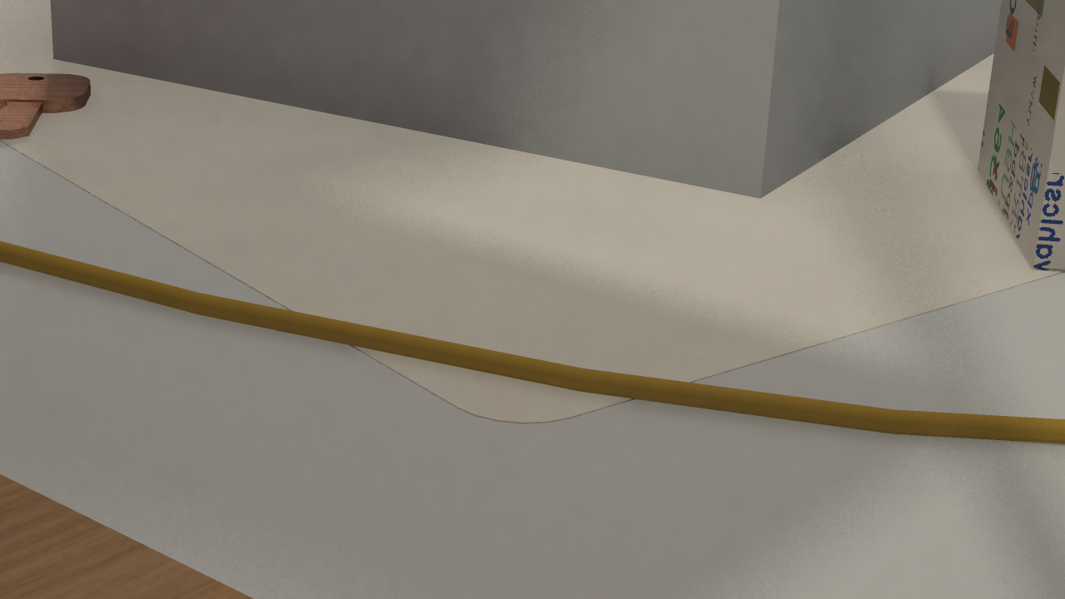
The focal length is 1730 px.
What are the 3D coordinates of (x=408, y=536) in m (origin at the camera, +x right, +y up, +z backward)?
(-0.016, -0.030, -0.222)

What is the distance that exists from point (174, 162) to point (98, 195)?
0.091 ft

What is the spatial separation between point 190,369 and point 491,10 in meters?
0.15

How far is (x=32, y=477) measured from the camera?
0.23m

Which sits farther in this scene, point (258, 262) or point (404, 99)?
point (404, 99)

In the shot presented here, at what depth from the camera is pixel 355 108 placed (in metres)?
0.41

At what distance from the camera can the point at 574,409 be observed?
260 millimetres

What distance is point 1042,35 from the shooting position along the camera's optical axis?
337mm

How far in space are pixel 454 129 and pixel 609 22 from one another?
4.9 cm

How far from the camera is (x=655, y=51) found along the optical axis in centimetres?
36.9

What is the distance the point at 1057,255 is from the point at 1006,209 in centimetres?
3.1

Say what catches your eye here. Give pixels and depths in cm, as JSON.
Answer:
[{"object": "key", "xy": [37, 99], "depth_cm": 40.4}]

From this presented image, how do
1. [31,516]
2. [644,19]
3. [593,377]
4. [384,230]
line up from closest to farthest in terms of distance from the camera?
[31,516] < [593,377] < [384,230] < [644,19]

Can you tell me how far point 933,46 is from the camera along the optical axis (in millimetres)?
458

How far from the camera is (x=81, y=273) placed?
0.30 meters

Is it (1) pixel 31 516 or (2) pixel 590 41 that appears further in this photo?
(2) pixel 590 41

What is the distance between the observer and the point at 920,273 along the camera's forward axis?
0.33 m

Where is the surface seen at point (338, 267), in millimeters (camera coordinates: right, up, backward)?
(-35, 6, -315)
